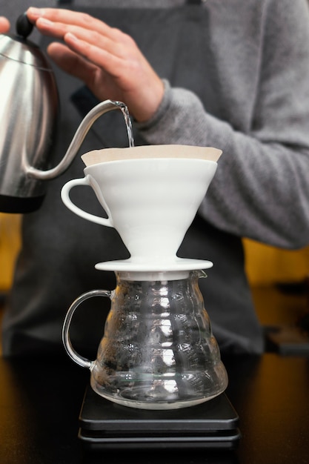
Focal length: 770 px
the glass carafe at <155, 342> real width (mm) = 136
the white ceramic dripper at <147, 197> breadth (mm) = 123
nearer item, the black digital scale at <157, 426> vs the gooseneck kettle spout at <81, 138> = black digital scale
